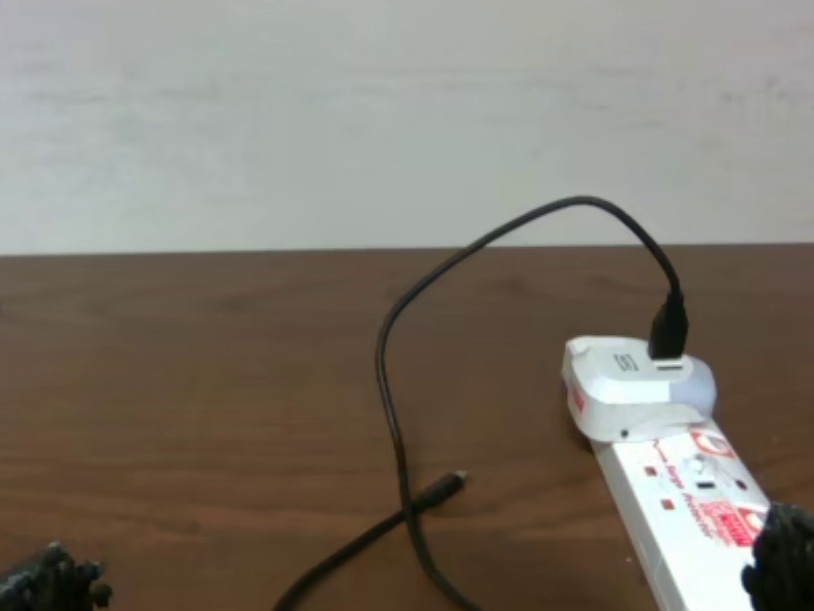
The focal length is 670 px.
sideways move needed to align with the black plug at pixel (670, 324)?
A: left by 13.7cm
B: right by 13.7cm
=> B: right by 13.7cm
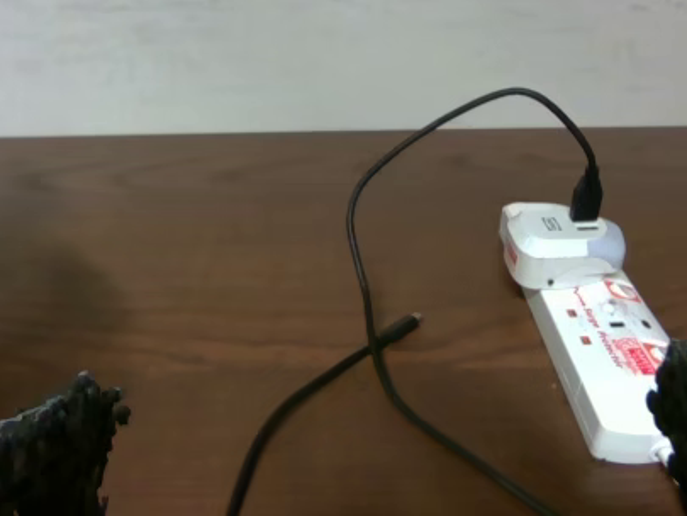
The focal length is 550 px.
sideways move needed to align with the black plug at pixel (587, 201)?
A: left by 13.8cm
B: right by 13.8cm
=> B: right by 13.8cm
